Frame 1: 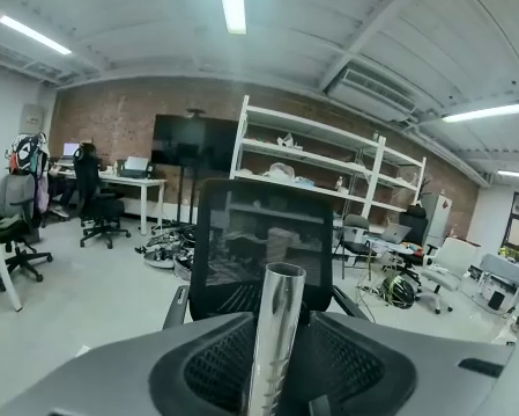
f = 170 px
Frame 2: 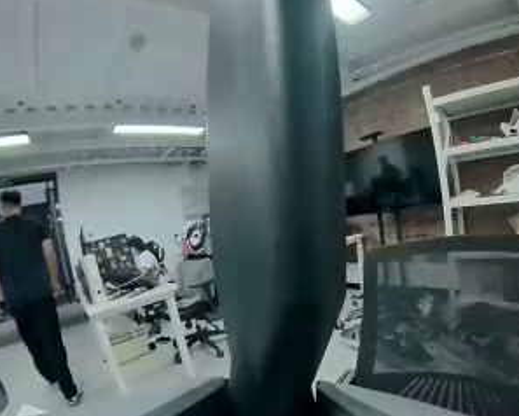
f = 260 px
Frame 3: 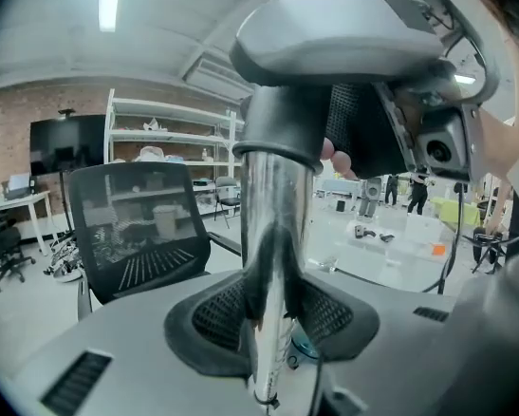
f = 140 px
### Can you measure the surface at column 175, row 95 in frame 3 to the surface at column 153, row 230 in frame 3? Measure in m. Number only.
3.23

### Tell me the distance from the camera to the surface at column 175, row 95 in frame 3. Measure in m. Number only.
2.26

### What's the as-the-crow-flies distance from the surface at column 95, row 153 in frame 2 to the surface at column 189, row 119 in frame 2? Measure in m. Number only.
2.12

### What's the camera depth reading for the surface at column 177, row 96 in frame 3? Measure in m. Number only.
2.29

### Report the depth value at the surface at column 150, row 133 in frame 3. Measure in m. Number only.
1.72

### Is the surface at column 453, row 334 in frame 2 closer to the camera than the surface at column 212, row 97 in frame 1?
yep

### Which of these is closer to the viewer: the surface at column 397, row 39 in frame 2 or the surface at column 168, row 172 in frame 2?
surface at column 397, row 39 in frame 2

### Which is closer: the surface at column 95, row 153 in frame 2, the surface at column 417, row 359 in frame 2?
surface at column 417, row 359 in frame 2

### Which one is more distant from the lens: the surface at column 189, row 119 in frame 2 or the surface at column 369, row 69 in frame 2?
surface at column 189, row 119 in frame 2

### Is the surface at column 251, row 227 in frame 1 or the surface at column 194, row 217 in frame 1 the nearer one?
surface at column 251, row 227 in frame 1

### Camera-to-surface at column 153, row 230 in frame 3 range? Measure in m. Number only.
0.52

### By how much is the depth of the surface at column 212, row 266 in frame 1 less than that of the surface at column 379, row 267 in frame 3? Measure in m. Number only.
0.63

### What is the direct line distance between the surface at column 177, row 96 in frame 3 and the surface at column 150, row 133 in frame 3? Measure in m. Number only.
1.31

